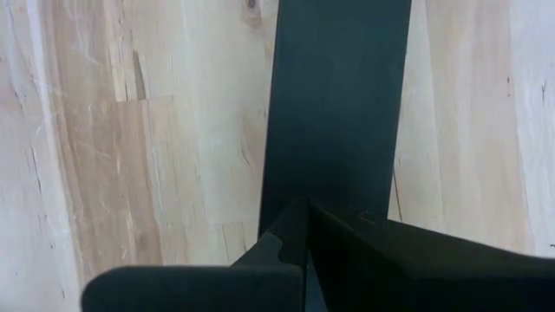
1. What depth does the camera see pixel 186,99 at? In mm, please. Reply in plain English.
It's 158 millimetres away.
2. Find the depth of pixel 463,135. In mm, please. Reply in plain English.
Looks like 155 millimetres.
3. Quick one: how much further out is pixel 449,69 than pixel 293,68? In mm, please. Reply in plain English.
Just about 38 millimetres.
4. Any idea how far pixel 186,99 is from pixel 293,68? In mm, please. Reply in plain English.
That's roughly 72 millimetres.
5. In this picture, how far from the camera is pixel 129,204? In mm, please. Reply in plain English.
The camera is 161 millimetres from pixel 129,204.
